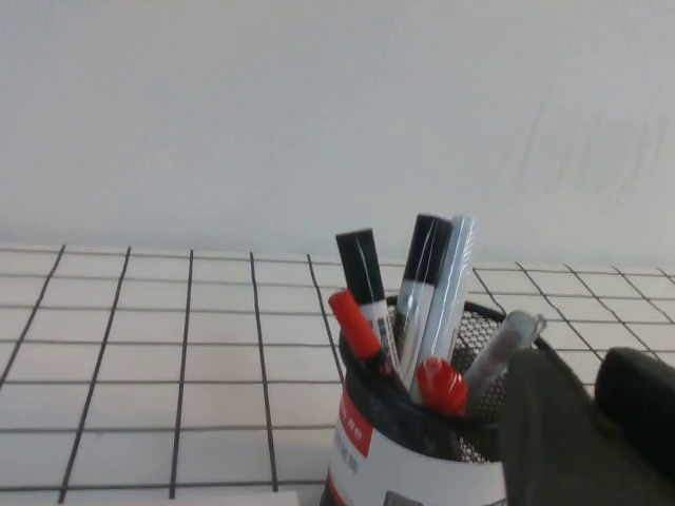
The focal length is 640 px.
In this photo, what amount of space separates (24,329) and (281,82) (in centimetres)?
24.9

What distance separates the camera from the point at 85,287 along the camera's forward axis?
0.47 meters

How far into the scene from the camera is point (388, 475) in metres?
0.25

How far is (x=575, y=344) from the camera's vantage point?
476mm

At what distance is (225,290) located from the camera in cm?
48.9

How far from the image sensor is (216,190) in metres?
0.51

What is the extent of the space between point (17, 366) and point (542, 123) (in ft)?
1.40

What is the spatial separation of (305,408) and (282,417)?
17mm

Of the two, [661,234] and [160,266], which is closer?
[160,266]

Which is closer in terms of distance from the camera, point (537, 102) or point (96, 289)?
point (96, 289)

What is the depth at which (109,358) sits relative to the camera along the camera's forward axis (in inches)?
15.60

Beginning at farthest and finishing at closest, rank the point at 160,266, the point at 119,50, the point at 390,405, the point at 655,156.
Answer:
the point at 655,156 → the point at 160,266 → the point at 119,50 → the point at 390,405

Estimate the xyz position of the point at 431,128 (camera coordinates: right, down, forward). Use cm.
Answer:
(8.2, -10.8, 51.7)

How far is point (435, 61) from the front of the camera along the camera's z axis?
49.3 cm

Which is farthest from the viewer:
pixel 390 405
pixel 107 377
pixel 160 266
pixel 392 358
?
pixel 160 266

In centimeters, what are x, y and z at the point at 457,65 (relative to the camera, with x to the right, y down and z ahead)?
(9.8, -15.2, 49.7)

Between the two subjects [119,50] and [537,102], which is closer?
[119,50]

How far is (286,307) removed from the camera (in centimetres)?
47.7

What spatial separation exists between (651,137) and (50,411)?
1.668 ft

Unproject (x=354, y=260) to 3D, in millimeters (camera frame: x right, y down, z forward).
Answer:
(10, 0, 261)

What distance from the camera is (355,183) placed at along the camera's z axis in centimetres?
52.9

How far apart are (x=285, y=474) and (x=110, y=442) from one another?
0.09 meters

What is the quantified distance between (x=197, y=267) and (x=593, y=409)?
1.478 feet
